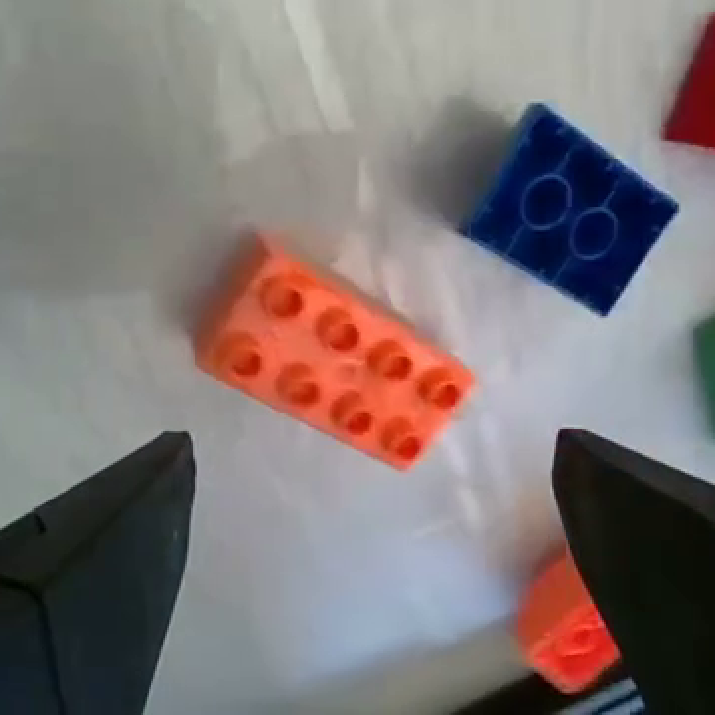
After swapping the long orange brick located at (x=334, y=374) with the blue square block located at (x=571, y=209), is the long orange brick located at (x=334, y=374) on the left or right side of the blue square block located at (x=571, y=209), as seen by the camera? right
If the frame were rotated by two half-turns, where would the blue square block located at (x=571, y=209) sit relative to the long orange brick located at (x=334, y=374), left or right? right
